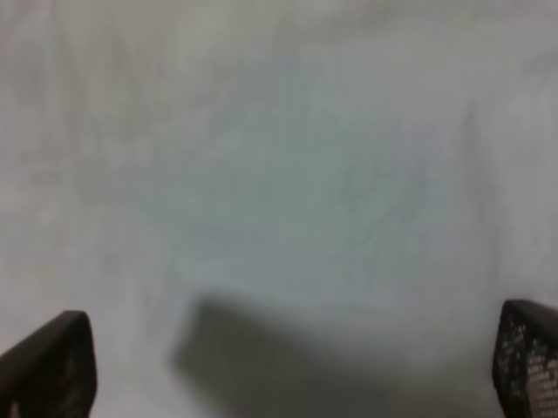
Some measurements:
Taking depth into account, what's the distance between the spot at pixel [547, 141] and the spot at pixel [25, 354]?
Answer:
11.1 centimetres
i need the depth for the spot at pixel [25, 354]
Answer:
9.6 centimetres
How far is the spot at pixel [502, 250] from where the picture was taken?
Answer:
11.8 centimetres
i need the depth for the spot at pixel [487, 160]
Answer:
11.4 centimetres
Calculate the distance from the spot at pixel [487, 160] to the spot at pixel [325, 18].
Answer:
4.7 centimetres
how far away is the spot at pixel [32, 215] from the camera in this shot
Answer:
14.4 centimetres
Depth estimate for the spot at pixel [547, 141], please.
Answer:
11.1 centimetres
